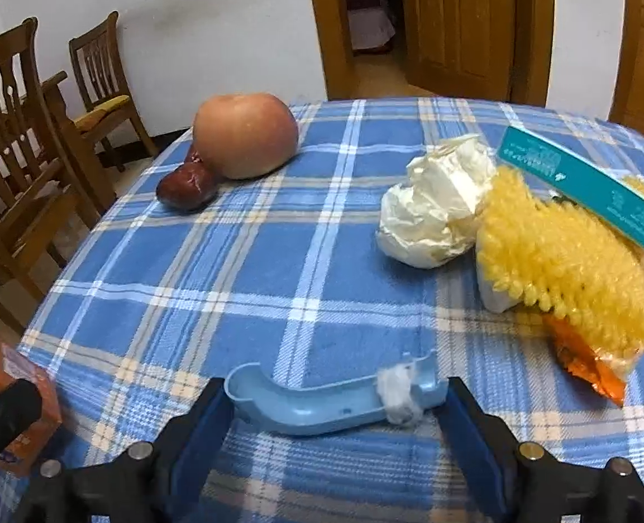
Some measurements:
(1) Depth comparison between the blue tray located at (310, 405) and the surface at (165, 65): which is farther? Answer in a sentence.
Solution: Ranking the blue tray located at (310, 405) and the surface at (165, 65) by depth, the farther comes out as the surface at (165, 65).
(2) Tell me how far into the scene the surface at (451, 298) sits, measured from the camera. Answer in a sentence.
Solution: The estimated depth of the surface at (451, 298) from the camera is 14.6 centimeters.
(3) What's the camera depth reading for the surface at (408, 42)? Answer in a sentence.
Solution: The picture puts the surface at (408, 42) at a depth of 181.1 centimeters.
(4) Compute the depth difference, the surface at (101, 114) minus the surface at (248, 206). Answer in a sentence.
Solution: The distance from the camera to the surface at (101, 114) exceeds that to the surface at (248, 206) by 101.5 centimeters.
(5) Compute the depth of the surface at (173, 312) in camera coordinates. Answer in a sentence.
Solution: In camera coordinates, the surface at (173, 312) has a depth of 16.7 centimeters.
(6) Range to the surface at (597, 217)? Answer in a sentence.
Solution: The camera is separated from the surface at (597, 217) by 10.9 centimeters.
